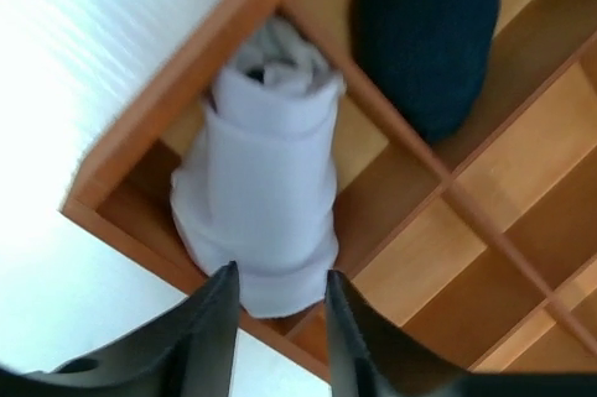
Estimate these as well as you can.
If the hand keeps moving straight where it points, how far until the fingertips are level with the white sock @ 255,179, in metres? 0.021
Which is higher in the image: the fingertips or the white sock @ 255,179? the white sock @ 255,179
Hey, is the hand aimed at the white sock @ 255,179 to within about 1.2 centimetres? no
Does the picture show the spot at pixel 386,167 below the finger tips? no
